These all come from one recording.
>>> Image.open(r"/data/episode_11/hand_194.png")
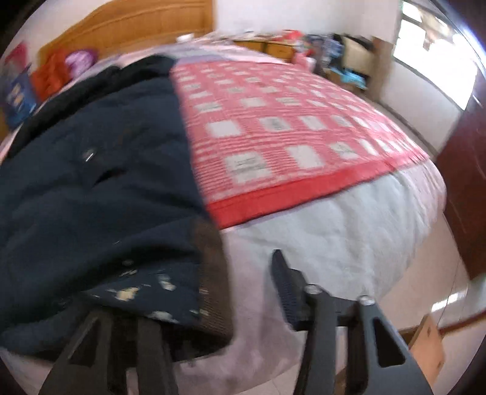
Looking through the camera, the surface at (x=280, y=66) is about 60.0 cm away.
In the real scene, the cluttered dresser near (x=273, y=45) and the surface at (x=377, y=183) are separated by 191.5 cm, point to point.
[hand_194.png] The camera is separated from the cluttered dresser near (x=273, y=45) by 133.0 cm.
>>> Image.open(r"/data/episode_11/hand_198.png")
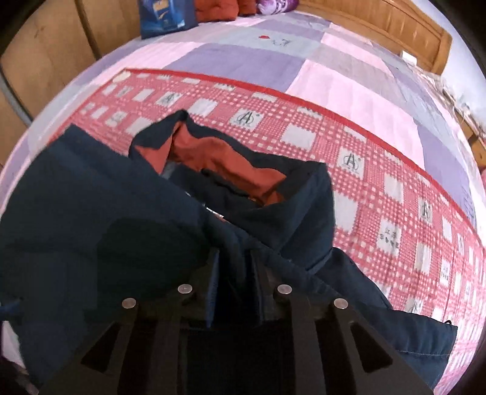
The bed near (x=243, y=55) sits 32.9 cm from the camera.
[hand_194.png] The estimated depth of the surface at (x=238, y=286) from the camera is 11.8 cm.
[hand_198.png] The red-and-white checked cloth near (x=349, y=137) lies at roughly 22.6 cm from the camera.
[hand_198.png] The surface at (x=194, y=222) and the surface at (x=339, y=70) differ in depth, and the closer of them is the surface at (x=194, y=222).
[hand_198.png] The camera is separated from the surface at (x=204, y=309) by 6.2 cm.
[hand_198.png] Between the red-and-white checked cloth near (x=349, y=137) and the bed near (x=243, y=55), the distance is 30.7 cm.
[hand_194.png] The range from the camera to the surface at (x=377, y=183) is 20.5 cm.
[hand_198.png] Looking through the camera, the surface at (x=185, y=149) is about 18.8 cm away.
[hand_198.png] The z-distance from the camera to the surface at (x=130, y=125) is 24.1 cm.
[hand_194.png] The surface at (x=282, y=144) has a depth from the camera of 22.0 cm.
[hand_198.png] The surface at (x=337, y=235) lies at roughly 17.1 cm from the camera.
